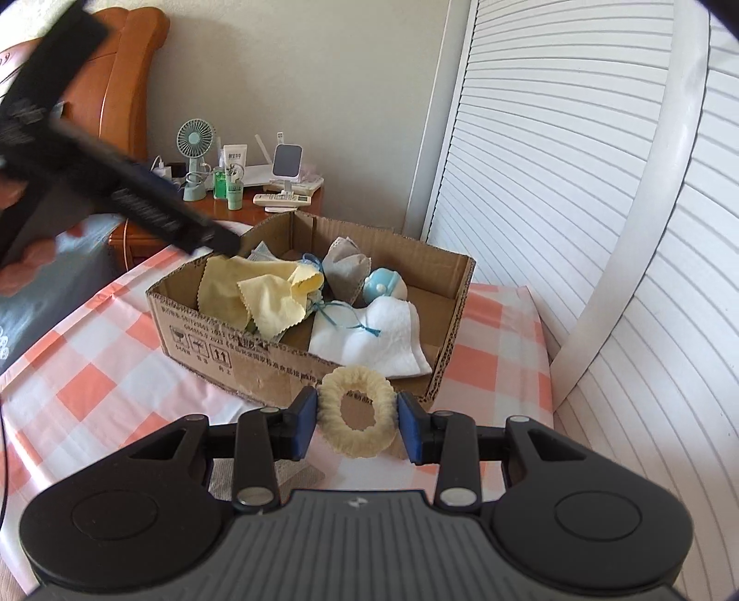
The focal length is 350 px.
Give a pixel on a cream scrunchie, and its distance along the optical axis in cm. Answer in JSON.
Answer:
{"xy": [358, 417], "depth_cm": 23.3}

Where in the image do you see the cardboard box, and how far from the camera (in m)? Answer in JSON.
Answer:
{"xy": [259, 365], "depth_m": 0.246}

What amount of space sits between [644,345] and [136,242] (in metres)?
0.856

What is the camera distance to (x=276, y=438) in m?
0.097

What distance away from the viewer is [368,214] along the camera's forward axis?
3.536 ft

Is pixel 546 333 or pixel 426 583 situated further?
pixel 546 333

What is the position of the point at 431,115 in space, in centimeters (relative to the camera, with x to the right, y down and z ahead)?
(20.6, -58.4, 86.4)

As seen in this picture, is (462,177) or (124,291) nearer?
(124,291)

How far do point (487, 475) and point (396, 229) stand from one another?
3.163 ft

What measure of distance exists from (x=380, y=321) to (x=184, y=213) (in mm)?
214

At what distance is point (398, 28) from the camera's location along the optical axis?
0.707m

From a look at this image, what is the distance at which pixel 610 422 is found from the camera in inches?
10.72

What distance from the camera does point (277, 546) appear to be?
0.047 m

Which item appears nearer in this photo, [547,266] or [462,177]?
[547,266]

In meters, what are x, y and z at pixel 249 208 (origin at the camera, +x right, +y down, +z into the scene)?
(-0.263, -0.255, 0.760)

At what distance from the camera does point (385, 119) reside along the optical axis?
88.6cm

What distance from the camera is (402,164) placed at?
97.4 centimetres

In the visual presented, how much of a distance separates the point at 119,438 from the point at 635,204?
522mm

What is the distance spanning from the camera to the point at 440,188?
0.945 meters
